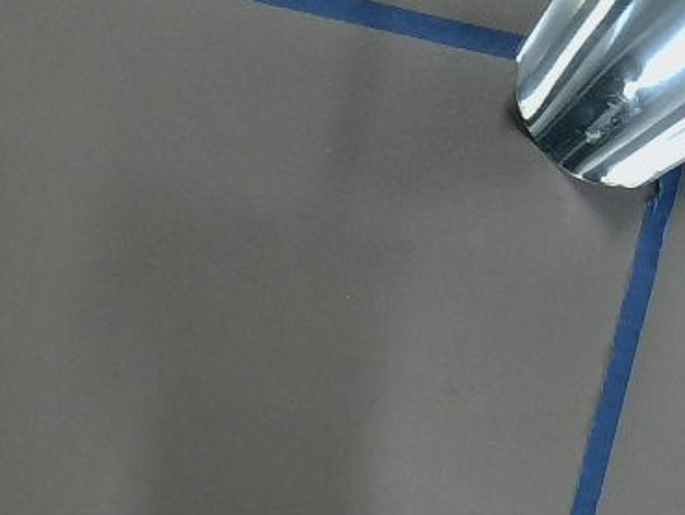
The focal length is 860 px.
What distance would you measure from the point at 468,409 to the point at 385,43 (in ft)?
0.496

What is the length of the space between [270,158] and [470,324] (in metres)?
0.105

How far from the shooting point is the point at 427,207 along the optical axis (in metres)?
0.347

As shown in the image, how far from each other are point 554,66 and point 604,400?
0.134 metres

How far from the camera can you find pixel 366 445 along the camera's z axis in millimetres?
350

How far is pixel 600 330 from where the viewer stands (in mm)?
338

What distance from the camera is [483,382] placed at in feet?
1.128

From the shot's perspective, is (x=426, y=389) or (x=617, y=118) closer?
(x=617, y=118)

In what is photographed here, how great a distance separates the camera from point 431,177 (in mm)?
346

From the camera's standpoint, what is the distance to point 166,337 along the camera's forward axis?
361mm

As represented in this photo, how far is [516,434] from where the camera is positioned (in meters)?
0.342

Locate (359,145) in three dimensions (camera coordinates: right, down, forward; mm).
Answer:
(7, -45, 350)

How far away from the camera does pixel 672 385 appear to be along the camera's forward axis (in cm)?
33.4

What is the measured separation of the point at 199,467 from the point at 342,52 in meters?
0.179

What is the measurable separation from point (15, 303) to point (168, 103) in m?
0.104

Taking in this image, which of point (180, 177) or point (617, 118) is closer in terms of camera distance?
point (617, 118)

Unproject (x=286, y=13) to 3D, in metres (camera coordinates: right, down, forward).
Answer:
(-0.022, -0.097, 0.353)

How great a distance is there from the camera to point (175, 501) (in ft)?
1.183

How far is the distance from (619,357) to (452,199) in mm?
93

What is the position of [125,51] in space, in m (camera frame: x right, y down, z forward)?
(-0.087, -0.083, 0.362)
